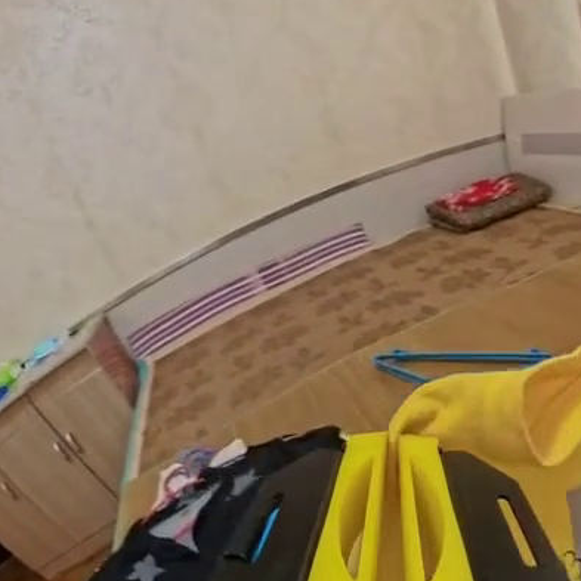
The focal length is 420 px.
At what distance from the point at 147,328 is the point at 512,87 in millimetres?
2546

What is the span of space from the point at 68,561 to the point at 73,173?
204.1cm

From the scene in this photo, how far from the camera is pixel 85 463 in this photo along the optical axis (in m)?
1.870

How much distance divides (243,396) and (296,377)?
21.1 centimetres

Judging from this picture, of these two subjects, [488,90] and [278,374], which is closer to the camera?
[278,374]

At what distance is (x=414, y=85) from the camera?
7.353 ft

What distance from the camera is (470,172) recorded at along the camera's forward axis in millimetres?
2409

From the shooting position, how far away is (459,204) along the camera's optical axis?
215.2 centimetres

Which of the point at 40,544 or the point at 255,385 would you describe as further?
the point at 40,544

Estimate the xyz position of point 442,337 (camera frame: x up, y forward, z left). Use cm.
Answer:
(-13.0, 121.0, -45.8)

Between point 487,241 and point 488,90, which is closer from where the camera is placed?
point 487,241

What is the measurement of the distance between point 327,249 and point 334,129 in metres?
0.644

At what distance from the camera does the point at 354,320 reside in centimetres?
159.6

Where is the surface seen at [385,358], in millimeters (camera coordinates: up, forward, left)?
(-191, 1177, -271)

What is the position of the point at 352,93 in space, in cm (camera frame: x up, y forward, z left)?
(106.8, 220.1, -27.0)

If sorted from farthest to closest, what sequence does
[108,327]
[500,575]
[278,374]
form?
[108,327] > [278,374] > [500,575]

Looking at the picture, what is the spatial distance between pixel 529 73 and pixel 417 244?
1332 mm

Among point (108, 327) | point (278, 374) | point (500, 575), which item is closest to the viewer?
point (500, 575)

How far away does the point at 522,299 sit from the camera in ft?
4.051

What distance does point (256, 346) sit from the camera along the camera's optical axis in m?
1.793

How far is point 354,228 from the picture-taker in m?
2.366

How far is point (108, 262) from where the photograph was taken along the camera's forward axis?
7.120 feet

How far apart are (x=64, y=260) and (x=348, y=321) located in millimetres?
1523
